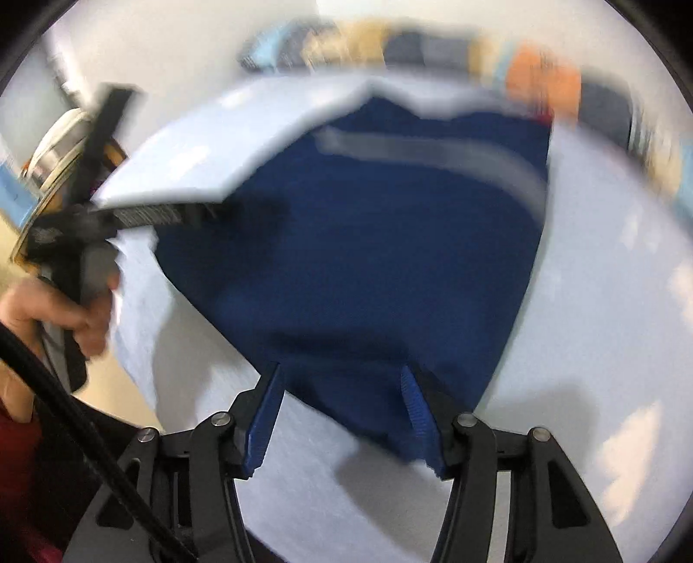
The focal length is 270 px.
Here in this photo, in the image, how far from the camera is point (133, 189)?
0.989 feet

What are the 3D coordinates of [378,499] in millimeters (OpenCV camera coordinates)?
(18, 101, 105)

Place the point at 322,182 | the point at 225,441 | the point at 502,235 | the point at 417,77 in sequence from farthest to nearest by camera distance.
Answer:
the point at 417,77
the point at 322,182
the point at 502,235
the point at 225,441

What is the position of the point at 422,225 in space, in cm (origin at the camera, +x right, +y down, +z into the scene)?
(5.0, -4.5, 15.7)

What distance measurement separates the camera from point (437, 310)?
134 millimetres

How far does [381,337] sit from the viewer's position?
136 mm

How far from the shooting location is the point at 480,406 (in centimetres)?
11.5

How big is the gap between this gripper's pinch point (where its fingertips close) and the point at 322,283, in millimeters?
54

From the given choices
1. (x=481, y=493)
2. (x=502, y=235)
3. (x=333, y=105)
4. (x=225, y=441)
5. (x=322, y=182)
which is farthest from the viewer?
(x=333, y=105)

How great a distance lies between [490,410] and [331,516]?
0.099 meters

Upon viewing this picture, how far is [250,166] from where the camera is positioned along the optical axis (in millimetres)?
230

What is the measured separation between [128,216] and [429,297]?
182mm

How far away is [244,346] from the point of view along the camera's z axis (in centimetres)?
15.6

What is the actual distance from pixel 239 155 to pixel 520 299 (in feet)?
0.991

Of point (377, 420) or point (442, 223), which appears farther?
point (442, 223)

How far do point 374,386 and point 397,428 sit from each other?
0.025 meters

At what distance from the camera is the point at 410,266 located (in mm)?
147

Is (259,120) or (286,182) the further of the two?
(259,120)

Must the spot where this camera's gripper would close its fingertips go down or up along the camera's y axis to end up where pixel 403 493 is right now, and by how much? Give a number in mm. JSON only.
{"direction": "down", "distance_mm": 61}

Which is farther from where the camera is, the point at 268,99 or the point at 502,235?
the point at 268,99

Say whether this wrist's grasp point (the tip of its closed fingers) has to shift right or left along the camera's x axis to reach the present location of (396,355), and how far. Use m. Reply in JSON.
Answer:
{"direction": "right", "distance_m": 0.026}

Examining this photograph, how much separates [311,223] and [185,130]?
1.702 ft

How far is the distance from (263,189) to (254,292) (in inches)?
3.68

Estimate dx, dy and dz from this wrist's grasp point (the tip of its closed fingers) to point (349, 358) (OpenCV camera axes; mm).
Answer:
(3, -5, 8)

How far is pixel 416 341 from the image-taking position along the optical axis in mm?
132

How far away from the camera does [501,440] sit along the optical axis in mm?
64

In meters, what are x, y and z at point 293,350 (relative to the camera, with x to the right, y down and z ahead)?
(-0.027, 0.029, 0.145)
